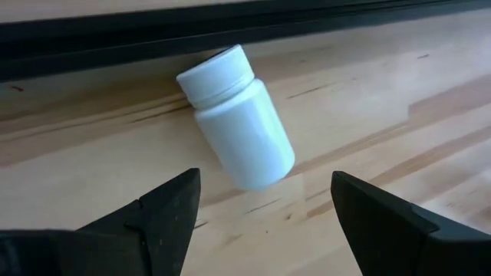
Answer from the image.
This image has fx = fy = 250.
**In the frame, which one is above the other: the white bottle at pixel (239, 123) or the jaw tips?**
the white bottle at pixel (239, 123)

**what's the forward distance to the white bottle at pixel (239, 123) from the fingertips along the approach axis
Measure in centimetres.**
1.9 centimetres

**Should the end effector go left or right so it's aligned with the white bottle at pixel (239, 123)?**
left

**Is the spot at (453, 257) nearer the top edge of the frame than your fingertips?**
no

